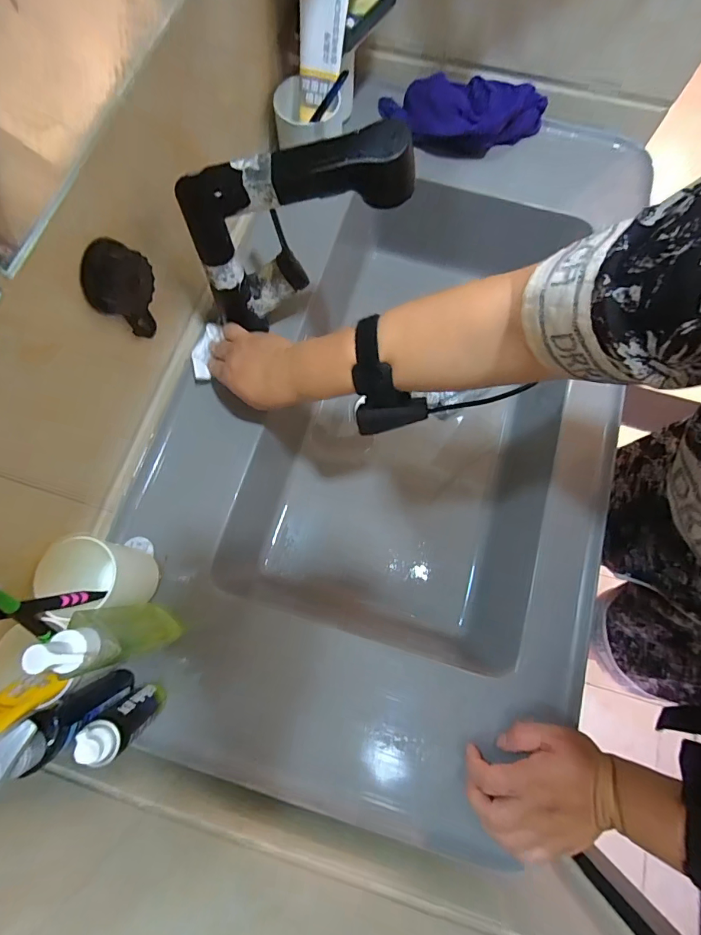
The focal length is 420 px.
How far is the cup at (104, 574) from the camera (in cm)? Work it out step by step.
Edges: (33, 574), (159, 574)
Actual size ≈ 11.6 cm
Size in the image = 159 − 33 = 126 px
Depth = focal length × actual size / size in the image = 420 × 11.6 / 126 = 38.7 cm
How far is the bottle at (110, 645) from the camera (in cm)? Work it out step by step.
Edges: (20, 665), (175, 617)
Actual size ≈ 12.9 cm
Size in the image = √((175 − 20)² + (665 − 617)²) = 162 px
Depth = focal length × actual size / size in the image = 420 × 12.9 / 162 = 33.4 cm
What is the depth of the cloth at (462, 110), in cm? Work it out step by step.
Edges: (377, 106), (542, 123)
Actual size ≈ 23.1 cm
Size in the image = √((542 − 377)² + (123 − 106)²) = 166 px
Depth = focal length × actual size / size in the image = 420 × 23.1 / 166 = 58.4 cm
